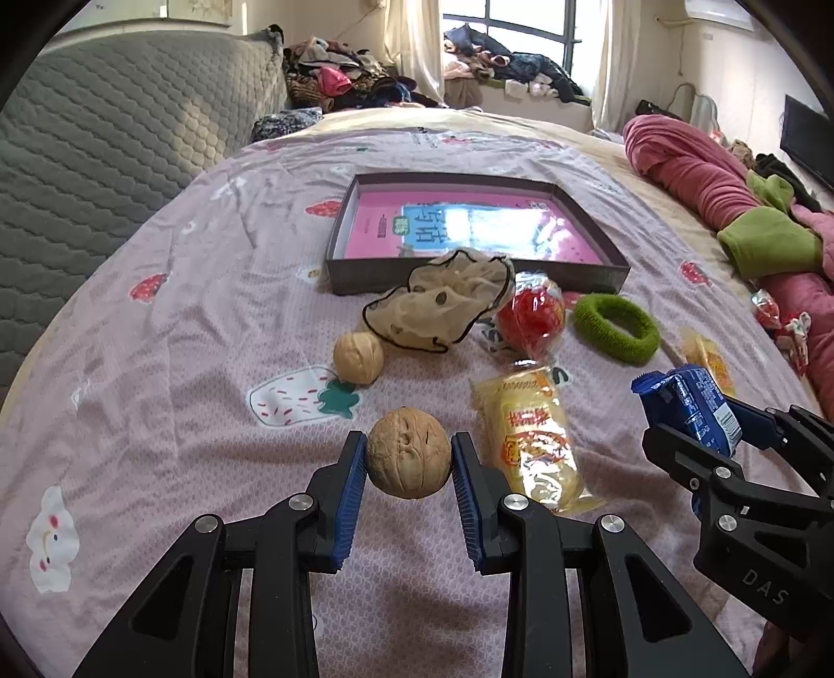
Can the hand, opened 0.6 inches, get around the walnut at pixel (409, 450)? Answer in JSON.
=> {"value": false}
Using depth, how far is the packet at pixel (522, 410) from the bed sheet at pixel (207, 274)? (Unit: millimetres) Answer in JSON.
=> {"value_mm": 335}
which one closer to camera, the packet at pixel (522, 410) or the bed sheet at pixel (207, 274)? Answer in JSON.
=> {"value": "packet"}
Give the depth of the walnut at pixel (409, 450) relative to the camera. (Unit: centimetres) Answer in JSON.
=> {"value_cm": 10.5}
